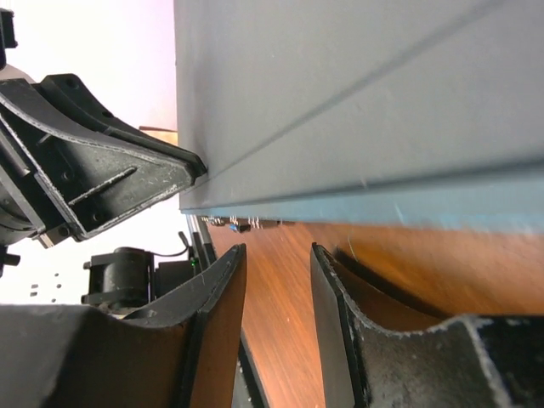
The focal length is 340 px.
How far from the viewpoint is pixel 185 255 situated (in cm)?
57.1

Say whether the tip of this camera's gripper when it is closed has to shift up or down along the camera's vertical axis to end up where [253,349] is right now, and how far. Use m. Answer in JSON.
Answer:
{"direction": "down", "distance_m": 0.102}

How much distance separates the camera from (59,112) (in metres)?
0.20

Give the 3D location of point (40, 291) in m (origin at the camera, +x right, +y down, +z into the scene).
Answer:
(-0.307, 0.106, 0.425)

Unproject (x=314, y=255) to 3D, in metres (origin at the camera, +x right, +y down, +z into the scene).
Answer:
(0.014, 0.018, 0.130)

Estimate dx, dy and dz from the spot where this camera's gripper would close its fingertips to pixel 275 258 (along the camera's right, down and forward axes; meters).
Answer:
(-0.001, 0.014, 0.069)

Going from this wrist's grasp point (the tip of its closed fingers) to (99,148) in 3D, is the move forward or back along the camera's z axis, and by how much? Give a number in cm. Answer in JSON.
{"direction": "forward", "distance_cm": 4.2}

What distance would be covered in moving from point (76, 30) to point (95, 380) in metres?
0.70

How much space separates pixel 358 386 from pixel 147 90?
68.9 cm

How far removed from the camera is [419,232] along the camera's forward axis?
0.10 m

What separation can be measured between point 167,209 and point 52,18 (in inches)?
15.44

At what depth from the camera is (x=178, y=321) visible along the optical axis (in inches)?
2.44

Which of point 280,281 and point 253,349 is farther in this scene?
point 253,349

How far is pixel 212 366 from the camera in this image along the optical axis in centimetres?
8.3

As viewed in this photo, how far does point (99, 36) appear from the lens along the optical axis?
582mm

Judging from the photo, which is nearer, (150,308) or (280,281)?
(150,308)

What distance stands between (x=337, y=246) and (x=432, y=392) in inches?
4.12

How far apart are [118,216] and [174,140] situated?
34.1cm

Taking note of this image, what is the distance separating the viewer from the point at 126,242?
0.72m

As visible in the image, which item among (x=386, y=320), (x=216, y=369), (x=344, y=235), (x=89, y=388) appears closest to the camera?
(x=89, y=388)

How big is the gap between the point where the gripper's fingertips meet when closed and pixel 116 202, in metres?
0.12

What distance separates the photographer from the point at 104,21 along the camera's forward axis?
0.58 m

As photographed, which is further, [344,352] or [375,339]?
[344,352]

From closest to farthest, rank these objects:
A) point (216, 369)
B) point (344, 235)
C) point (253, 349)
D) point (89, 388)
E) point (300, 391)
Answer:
1. point (89, 388)
2. point (216, 369)
3. point (344, 235)
4. point (300, 391)
5. point (253, 349)

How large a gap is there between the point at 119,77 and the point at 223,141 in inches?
22.37

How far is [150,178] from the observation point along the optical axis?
19.6 cm

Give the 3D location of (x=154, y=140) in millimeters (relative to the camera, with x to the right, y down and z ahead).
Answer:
(-75, -42, 202)
